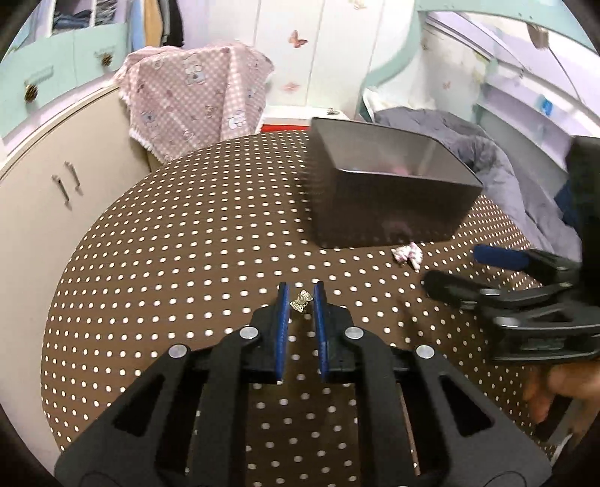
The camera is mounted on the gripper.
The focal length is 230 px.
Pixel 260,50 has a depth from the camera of 1.136 m.
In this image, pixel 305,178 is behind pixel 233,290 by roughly 0.095 m.
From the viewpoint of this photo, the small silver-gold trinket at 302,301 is 0.140 m away.
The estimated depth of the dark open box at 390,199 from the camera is 0.145 m.
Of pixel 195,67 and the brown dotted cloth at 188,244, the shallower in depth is the brown dotted cloth at 188,244.
